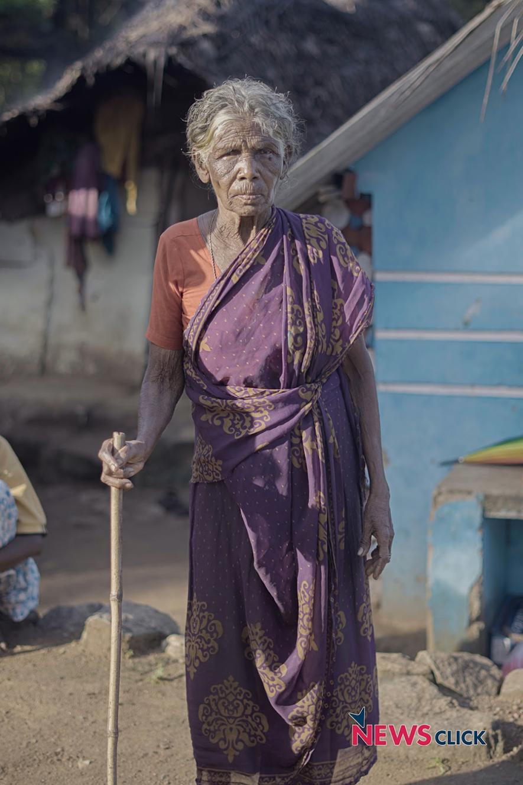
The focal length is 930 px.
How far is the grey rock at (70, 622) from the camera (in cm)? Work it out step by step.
Edge pixels: (43, 614), (101, 609)
Actual size ≈ 28.6 cm
Size in the image = √((101 − 43)² + (614 − 609)²) = 58 px
Distance from the camera = focal length × actual size / size in the image = 930 × 28.6 / 58 = 458.6 cm
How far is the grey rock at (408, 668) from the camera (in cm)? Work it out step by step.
Edge pixels: (377, 666), (430, 668)
Actual size ≈ 22.4 cm
Size in the image = √((430 − 377)² + (668 − 666)²) = 53 px
Distance from the camera = focal length × actual size / size in the image = 930 × 22.4 / 53 = 393.1 cm
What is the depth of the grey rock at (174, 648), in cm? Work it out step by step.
Edge pixels: (178, 634), (178, 661)
Actual size ≈ 12.4 cm
Size in the image = 661 − 634 = 27 px
Distance from the camera = focal length × actual size / size in the image = 930 × 12.4 / 27 = 427.1 cm
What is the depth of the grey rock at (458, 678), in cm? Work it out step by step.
Edge pixels: (415, 659), (501, 685)
Actual size ≈ 37.6 cm
Size in the image = √((501 − 415)² + (685 − 659)²) = 90 px
Distance from the camera = focal length × actual size / size in the image = 930 × 37.6 / 90 = 388.5 cm
